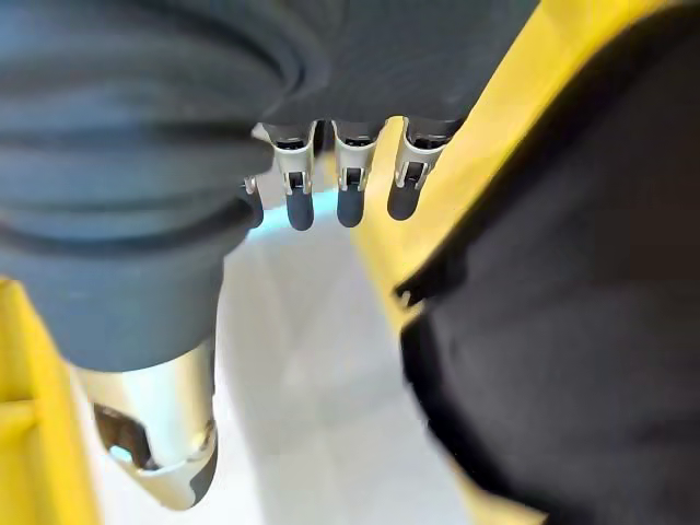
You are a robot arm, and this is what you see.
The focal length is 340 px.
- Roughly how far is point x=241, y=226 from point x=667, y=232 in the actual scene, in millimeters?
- Straight line: 150 millimeters.
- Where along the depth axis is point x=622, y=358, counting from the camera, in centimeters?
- Approximately 14.4 centimeters.
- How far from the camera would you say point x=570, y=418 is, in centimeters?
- That's 16.9 centimeters.
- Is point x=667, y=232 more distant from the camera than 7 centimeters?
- yes
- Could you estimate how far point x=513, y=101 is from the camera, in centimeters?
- That's 16.2 centimeters.
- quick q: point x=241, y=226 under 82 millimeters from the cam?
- yes
